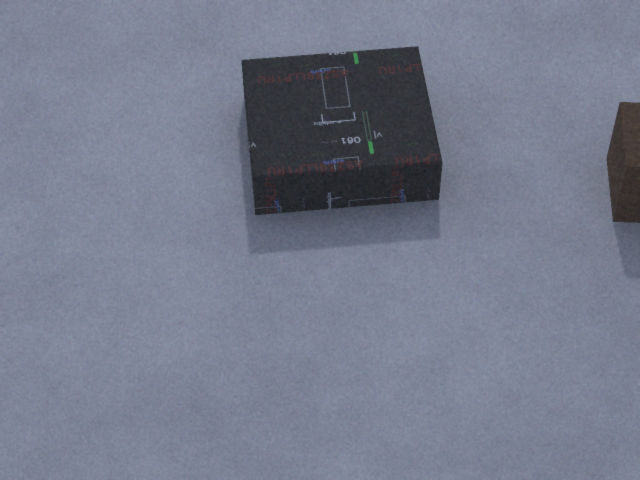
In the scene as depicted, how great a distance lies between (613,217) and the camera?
2.053ft

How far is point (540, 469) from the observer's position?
1.802ft

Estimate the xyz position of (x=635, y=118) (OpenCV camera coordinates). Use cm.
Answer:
(14.1, -5.4, 61.5)

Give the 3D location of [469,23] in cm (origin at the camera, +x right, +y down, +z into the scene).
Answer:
(7.7, -11.2, 70.9)

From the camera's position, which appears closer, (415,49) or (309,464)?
(309,464)

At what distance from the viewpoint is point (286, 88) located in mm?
643

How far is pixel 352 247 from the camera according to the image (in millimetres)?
619

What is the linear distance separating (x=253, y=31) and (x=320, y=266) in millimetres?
155

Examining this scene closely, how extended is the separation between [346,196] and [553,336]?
0.113 m

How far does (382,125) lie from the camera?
628 millimetres

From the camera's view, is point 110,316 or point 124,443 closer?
point 124,443

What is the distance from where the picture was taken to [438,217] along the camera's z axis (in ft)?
2.066

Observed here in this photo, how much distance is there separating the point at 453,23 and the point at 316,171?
0.145 metres

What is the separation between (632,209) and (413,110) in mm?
109

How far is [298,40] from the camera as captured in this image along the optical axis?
0.702 m

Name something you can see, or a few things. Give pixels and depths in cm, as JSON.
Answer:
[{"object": "box", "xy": [340, 130], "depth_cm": 62.6}]

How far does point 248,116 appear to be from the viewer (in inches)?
24.89

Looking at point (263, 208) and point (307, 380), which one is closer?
point (307, 380)
